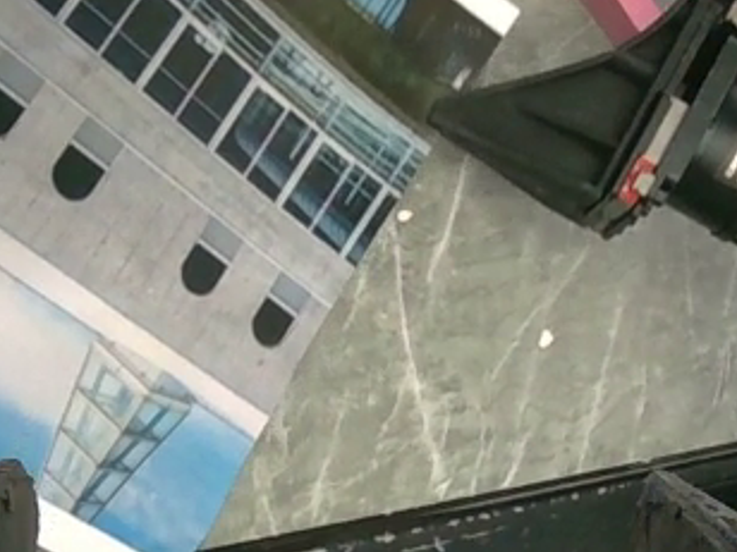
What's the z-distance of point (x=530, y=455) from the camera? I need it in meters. 0.513
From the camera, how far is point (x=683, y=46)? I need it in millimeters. 435
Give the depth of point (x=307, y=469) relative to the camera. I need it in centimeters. 43.6
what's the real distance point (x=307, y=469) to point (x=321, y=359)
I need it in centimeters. 4.7
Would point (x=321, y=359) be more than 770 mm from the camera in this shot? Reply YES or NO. NO
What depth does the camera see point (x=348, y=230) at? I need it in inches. 17.5
